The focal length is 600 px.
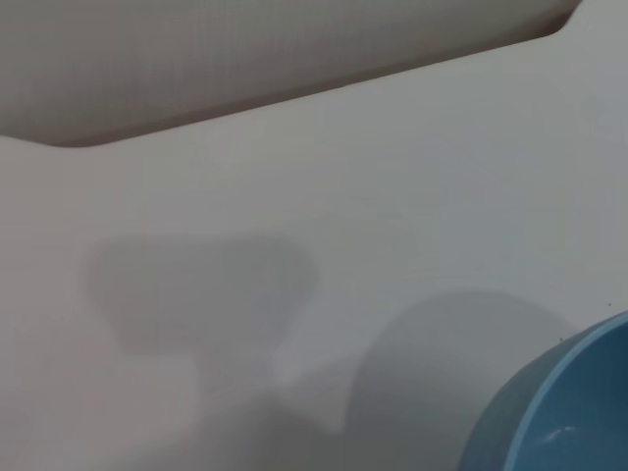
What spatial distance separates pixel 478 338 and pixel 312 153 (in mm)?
128

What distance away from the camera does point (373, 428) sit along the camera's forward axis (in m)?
0.26

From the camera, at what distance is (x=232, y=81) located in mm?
364

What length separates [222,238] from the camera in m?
0.29

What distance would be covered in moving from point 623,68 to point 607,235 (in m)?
0.14

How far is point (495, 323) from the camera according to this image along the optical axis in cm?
29.3

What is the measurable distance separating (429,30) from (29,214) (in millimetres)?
271

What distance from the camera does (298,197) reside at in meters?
0.31

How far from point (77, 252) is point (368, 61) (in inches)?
8.98

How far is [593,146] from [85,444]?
314mm

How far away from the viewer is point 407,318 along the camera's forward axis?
28.7cm

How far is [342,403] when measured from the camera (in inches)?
10.35

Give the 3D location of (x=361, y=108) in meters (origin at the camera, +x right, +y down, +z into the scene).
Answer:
(0.031, -0.075, 0.344)

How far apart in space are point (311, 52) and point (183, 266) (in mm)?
168

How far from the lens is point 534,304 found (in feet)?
0.99

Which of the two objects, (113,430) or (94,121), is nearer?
(113,430)

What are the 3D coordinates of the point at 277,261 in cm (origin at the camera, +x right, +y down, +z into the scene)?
(-1.5, 1.1, 29.0)

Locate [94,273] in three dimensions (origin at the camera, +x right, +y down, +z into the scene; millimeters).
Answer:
(-97, 16, 274)

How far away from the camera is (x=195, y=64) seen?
0.34 metres
